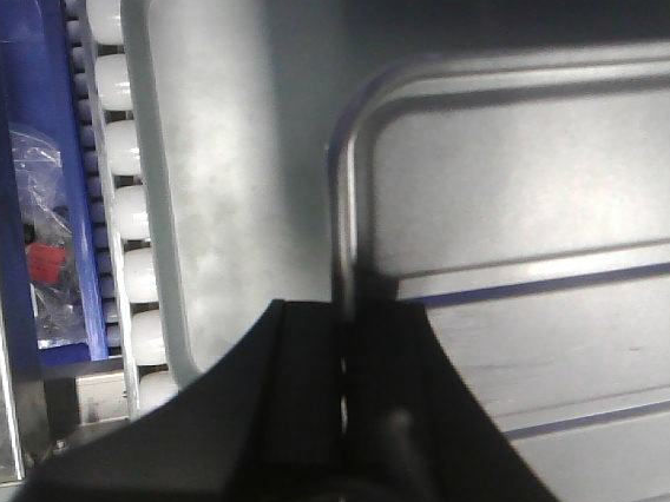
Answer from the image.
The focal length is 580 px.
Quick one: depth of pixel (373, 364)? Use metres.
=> It's roughly 0.095 metres from the lens.
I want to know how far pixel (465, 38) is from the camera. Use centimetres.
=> Depth: 33.4 centimetres.
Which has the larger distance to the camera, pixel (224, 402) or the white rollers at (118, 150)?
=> The white rollers at (118, 150) is further away.
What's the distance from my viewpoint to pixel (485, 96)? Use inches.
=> Looks like 4.7 inches.
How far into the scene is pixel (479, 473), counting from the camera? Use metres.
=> About 0.070 metres.
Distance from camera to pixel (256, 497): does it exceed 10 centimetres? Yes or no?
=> No
